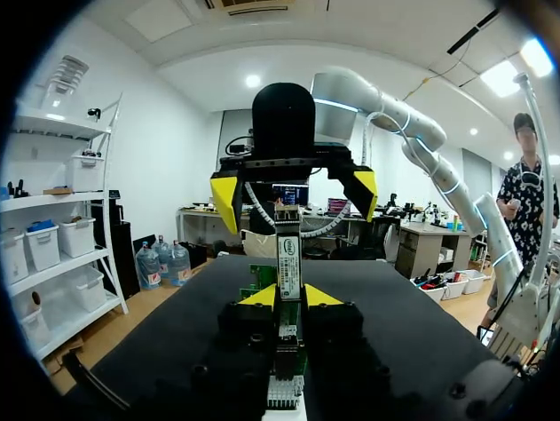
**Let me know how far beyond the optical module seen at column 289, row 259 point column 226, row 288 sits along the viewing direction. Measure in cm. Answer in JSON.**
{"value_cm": 34.6}

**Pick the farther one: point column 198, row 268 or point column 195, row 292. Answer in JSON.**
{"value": "point column 198, row 268"}

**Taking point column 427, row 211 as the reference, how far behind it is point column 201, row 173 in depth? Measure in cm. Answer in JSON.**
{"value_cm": 86.2}

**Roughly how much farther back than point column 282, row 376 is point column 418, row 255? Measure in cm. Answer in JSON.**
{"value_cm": 141.2}

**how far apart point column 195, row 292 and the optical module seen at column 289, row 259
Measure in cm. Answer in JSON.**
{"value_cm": 41.1}

